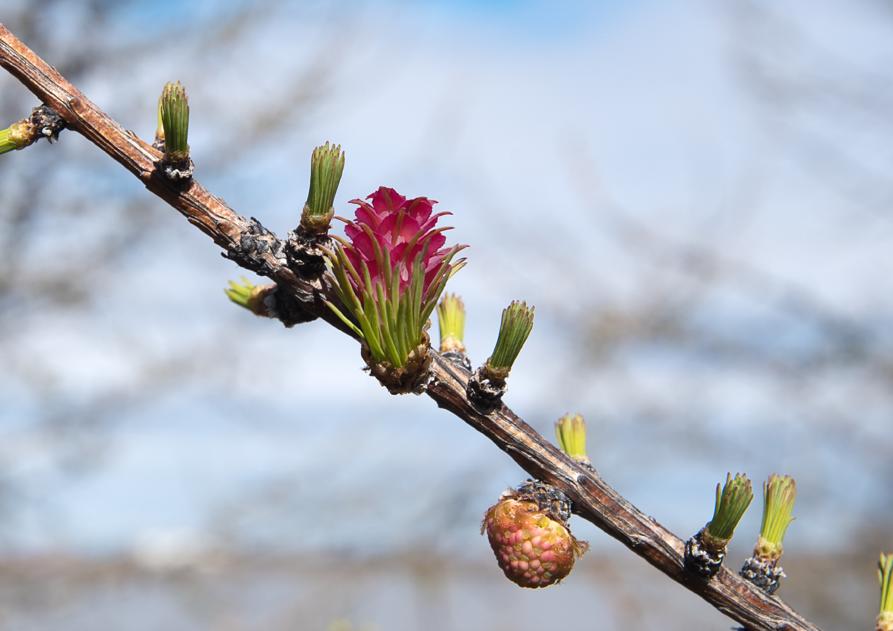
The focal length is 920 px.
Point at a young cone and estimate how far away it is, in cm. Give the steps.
Location: (393, 283)
Endpoints: (389, 188), (395, 392)
Apparent size = sqrt((395 - 389)**2 + (392 - 188)**2) = 204 px
Actual size ~ 1.7 cm
Distance from the camera = focal length * actual size / apparent size = 920 * 1.7 / 204 = 7.7 cm
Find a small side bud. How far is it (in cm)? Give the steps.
Location: (316, 213)
Endpoints: (302, 275), (332, 145)
Apparent size = sqrt((332 - 302)**2 + (275 - 145)**2) = 133 px
Actual size ~ 1.2 cm
Distance from the camera = focal length * actual size / apparent size = 920 * 1.2 / 133 = 8.3 cm
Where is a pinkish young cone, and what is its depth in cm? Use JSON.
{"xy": [529, 543], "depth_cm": 8.5}
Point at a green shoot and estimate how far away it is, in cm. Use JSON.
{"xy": [175, 123], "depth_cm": 7.9}
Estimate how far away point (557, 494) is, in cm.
9.0
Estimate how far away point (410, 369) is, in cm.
8.1
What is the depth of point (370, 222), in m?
0.079
